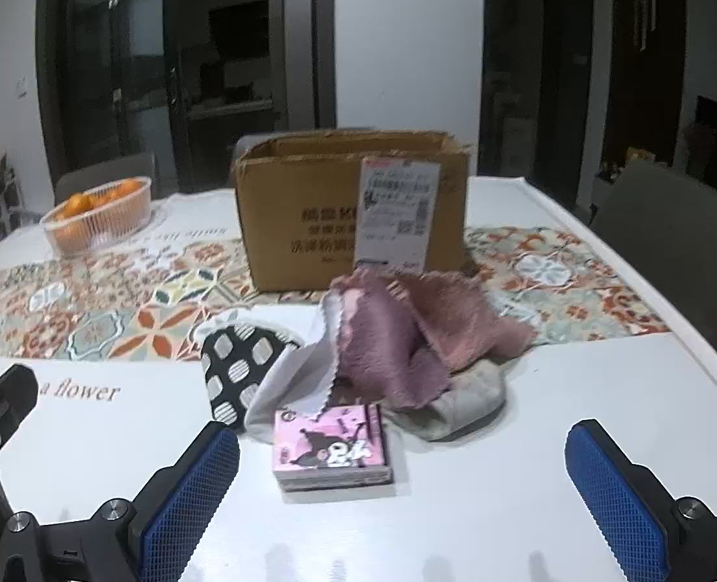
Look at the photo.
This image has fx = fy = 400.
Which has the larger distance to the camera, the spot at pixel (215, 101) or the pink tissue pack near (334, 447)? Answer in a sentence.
The spot at pixel (215, 101) is the farther one.
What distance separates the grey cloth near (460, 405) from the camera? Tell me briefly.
Estimated at 25.3 centimeters.
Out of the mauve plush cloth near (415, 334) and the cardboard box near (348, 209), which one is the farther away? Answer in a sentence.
I think the cardboard box.
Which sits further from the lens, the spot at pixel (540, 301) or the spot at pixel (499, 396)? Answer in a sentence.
The more distant is the spot at pixel (540, 301).
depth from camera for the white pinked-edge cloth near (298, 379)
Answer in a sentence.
It's roughly 25.7 centimeters from the lens.
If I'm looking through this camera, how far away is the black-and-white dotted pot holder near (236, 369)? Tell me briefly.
Roughly 28.5 centimeters.
